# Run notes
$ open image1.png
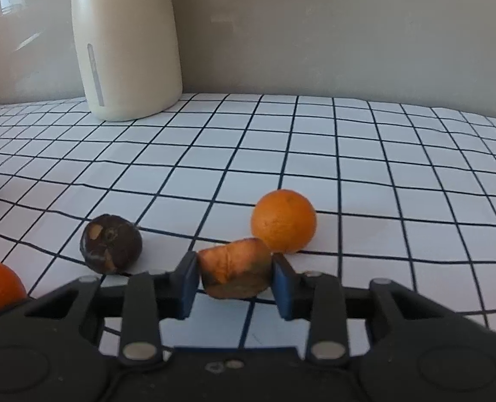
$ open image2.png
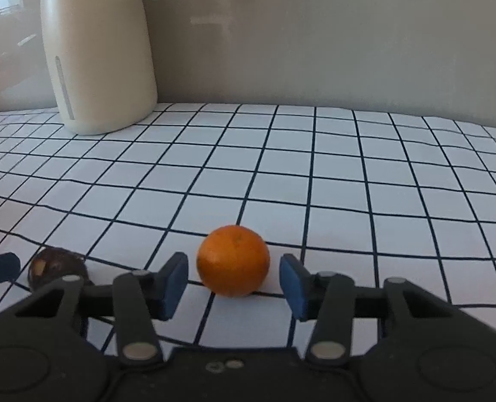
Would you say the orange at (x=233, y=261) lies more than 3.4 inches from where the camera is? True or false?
True
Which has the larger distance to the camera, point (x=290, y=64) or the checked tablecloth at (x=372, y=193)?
Point (x=290, y=64)
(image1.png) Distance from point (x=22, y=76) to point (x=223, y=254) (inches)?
About 24 inches
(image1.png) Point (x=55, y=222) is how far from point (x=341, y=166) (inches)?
About 10 inches
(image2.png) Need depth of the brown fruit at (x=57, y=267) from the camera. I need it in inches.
About 6 inches
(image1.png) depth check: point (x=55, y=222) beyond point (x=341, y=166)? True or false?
False
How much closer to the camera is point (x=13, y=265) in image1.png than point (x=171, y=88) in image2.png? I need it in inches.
9 inches
